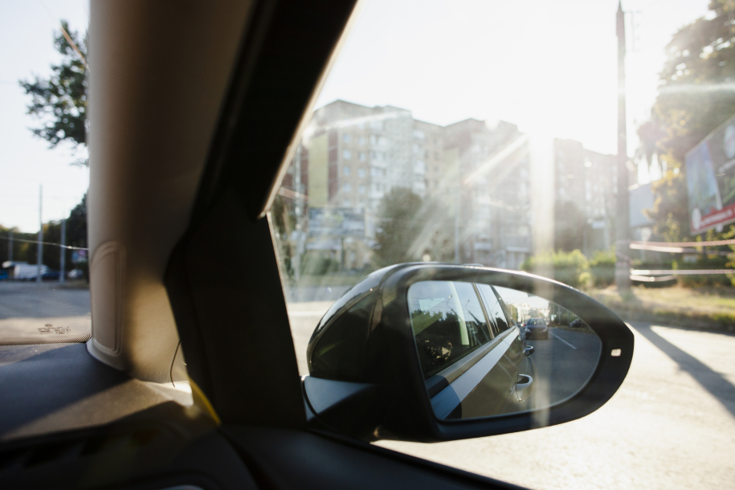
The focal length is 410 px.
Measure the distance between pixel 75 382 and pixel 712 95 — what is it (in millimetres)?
3515

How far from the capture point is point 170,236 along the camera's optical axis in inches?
66.1

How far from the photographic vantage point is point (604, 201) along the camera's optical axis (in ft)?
23.0

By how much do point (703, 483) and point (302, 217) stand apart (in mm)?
21123

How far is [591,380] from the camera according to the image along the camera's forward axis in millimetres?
1538

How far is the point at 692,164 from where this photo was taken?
3078 millimetres

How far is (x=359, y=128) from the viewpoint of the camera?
44.6m

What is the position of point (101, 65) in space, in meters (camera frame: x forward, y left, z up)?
(1.43, 0.92, 0.62)

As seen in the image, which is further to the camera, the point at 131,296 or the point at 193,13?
the point at 131,296

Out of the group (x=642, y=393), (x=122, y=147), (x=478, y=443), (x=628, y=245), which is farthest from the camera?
(x=628, y=245)

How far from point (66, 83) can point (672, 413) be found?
3158 millimetres

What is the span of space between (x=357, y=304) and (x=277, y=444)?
0.61m

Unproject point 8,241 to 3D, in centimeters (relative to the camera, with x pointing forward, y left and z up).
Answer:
(152, 131, 1)

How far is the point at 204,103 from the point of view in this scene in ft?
4.58

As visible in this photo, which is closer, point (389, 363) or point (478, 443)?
point (389, 363)

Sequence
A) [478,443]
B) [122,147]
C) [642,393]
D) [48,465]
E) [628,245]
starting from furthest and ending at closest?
[628,245], [642,393], [478,443], [122,147], [48,465]

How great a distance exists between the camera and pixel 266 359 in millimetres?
1716

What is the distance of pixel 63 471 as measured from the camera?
1.13m

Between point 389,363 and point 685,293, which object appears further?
point 685,293

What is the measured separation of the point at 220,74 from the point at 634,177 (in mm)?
2981

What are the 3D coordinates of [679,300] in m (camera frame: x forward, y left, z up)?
(2.53, -1.90, -0.34)

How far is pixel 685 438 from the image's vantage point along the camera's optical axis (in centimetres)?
181

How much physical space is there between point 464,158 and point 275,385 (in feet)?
166
